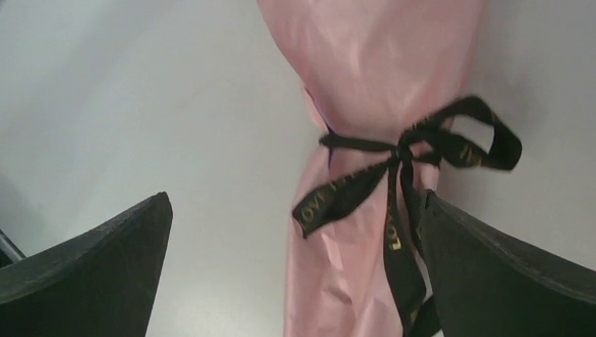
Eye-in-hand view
Question: Quick check: how far is pixel (2, 277) from pixel (136, 18), in mm? Leave out the unit.
Answer: 465

Question: How far back from the lens is pixel (424, 25), in mm? Leave out the unit.
Answer: 342

Question: In this image, is pixel (136, 18) over 200 mm away from the camera? Write 1 for yes and 0 for no.
Answer: 1

Question: Is it the case that pixel (2, 277) lies farther from the camera than pixel (160, 64)? Write 1 for yes and 0 for no.
Answer: 0

Question: I need to know which of pixel (86, 328) and pixel (229, 328) is farther from the camera.
Answer: pixel (229, 328)

